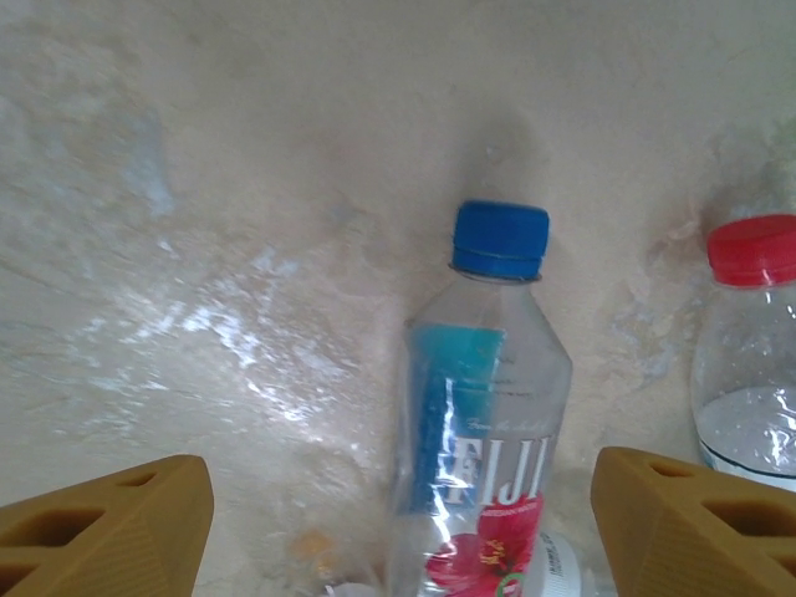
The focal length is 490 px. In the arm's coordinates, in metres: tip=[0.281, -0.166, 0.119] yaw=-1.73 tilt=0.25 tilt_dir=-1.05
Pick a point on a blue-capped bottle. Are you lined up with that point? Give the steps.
Blue-capped bottle: at (479, 411)
Where the gripper would land: (345, 306)
Offset right in the picture ≈ 0.035 m
Offset up in the picture ≈ -0.018 m
Picture right, in the arm's axes = (cos(yaw), sin(yaw)) = (cos(-1.73), sin(-1.73)) = (-0.159, -0.987)
Picture up, in the arm's axes = (-sin(yaw), cos(yaw)) = (0.987, -0.159)
Move = offset right * picture right + offset up * picture up = 0.035 * (-0.159, -0.987) + (-0.018) * (0.987, -0.159) = (-0.023, -0.032) m
New position = tip + move = (0.281, -0.166) + (-0.023, -0.032) = (0.258, -0.198) m
Length of the move = sqrt((-0.023)^2 + (-0.032)^2) = 0.039 m
Lined up (within 0.02 m)? 0.039 >= 0.02, so no
